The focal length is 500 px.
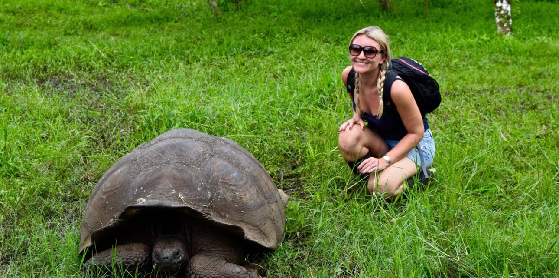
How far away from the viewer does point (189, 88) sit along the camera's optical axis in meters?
4.81

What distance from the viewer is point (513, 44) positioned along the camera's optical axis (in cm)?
670

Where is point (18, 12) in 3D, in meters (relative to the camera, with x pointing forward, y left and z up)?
(7.76, 4.05, 1.95)

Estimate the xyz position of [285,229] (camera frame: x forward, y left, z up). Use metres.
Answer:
(2.90, -0.03, -0.53)

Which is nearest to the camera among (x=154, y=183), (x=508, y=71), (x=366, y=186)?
(x=154, y=183)

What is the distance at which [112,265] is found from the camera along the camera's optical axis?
2.35 metres

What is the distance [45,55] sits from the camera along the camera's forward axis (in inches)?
223

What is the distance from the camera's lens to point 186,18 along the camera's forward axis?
7.91 metres

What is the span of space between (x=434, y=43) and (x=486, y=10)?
2.91 metres

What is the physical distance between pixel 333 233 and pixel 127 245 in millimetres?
1125

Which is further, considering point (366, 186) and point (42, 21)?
point (42, 21)

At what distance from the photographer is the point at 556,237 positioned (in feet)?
8.14

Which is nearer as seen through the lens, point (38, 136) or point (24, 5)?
point (38, 136)

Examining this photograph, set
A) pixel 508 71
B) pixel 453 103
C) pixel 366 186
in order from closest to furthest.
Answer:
pixel 366 186 < pixel 453 103 < pixel 508 71

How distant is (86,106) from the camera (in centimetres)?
455

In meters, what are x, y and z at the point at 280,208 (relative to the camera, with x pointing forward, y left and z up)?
(2.78, -0.01, -0.38)

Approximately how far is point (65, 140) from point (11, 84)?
1.55 meters

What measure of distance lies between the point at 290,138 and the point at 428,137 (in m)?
1.17

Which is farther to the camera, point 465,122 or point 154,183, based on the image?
point 465,122

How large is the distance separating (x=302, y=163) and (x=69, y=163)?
5.57ft

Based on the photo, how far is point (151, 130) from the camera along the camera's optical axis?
159 inches

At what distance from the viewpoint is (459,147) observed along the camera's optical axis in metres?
3.68

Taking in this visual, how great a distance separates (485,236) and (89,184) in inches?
99.8
